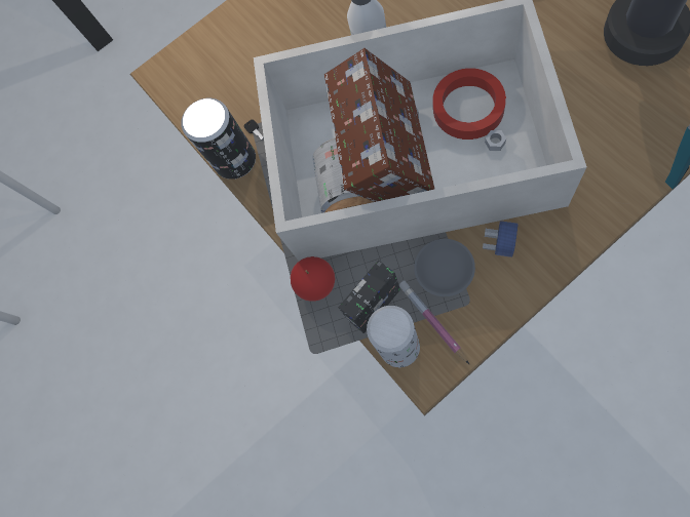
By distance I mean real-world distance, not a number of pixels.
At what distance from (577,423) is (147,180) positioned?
5.042 ft

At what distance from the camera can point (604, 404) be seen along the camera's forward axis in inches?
62.02

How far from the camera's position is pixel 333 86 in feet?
2.48

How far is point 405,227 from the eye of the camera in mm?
782

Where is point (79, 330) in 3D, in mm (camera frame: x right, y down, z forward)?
(-823, 225, 1907)

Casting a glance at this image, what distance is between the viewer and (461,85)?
882 millimetres

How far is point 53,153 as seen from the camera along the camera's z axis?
6.997 ft

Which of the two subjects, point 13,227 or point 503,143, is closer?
point 503,143

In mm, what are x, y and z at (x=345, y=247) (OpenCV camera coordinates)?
(1, -15, 820)

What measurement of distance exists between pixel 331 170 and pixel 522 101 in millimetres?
311

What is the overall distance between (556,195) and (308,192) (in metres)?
0.35

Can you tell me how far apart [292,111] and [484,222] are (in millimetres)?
342

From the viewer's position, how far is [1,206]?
6.889 ft

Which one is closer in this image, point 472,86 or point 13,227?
point 472,86

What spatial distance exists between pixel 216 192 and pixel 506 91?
128.9 centimetres

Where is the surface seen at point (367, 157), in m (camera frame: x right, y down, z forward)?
(0.026, -0.119, 0.701)

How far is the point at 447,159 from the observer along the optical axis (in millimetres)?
853

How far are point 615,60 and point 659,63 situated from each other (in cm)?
6.1

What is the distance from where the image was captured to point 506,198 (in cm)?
74.4

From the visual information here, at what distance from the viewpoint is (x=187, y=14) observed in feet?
7.31
